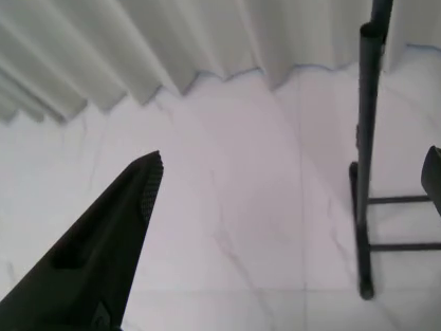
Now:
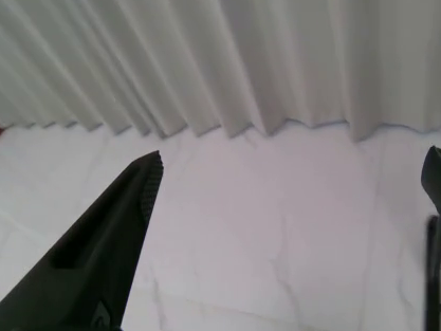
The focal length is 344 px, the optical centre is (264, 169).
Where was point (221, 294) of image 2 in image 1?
[171, 279]
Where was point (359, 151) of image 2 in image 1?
[276, 99]
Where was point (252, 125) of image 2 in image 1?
[162, 86]
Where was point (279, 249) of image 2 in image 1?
[218, 221]
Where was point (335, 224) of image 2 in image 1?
[267, 185]
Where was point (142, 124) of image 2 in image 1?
[30, 109]
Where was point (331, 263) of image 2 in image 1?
[269, 225]
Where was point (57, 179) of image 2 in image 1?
out of view
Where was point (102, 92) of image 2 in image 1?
out of view
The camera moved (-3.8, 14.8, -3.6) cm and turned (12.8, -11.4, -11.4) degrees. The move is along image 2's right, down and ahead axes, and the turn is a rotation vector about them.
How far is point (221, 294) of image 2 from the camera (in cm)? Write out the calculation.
In image 1: (171, 279)
Lens distortion: small
With the camera's turn undone = (171, 279) rotated by (-12.8, 11.4, 11.4) degrees = (207, 349)
Parallax in y = 349 - 294 = 55 px
Pixels from centre = 349 - 169 = 180 px
Depth = (focal length × move down - pixels from centre × move ahead) / parallax = (344 × 14.8 - 180 × (-3.6)) / 55 = (5091.2 - (-648)) / 55 = 5739.2 / 55 = 104.3 cm
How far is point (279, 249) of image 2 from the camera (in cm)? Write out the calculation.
In image 1: (218, 221)
Lens distortion: small
With the camera's turn undone = (218, 221) rotated by (-12.8, 11.4, 11.4) degrees = (268, 299)
Parallax in y = 299 - 249 = 50 px
Pixels from centre = 299 - 169 = 130 px
Depth = (focal length × move down - pixels from centre × move ahead) / parallax = (344 × 14.8 - 130 × (-3.6)) / 50 = (5091.2 - (-468)) / 50 = 5559.2 / 50 = 111.2 cm
